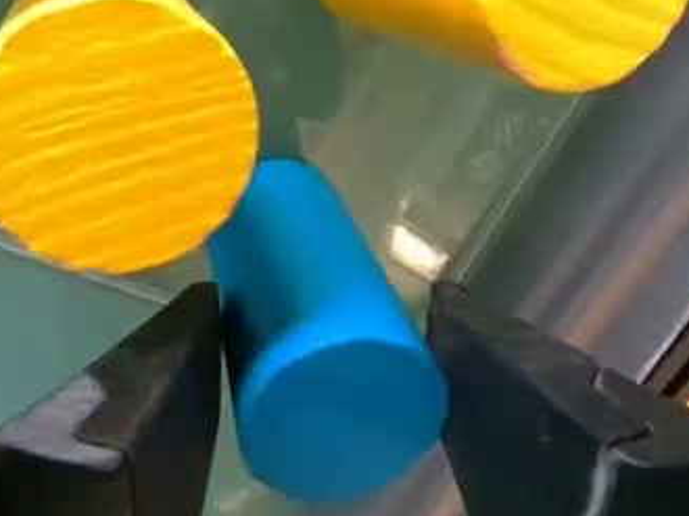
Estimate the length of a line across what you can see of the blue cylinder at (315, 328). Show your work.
Physical span ≈ 2.5 cm
Edge pixels: (228, 342), (404, 314)
Span in the image = sqrt((404 - 228)^2 + (342 - 314)^2) = 178 px
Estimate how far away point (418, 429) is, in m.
0.091
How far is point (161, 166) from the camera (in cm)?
7.2
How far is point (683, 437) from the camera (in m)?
0.059
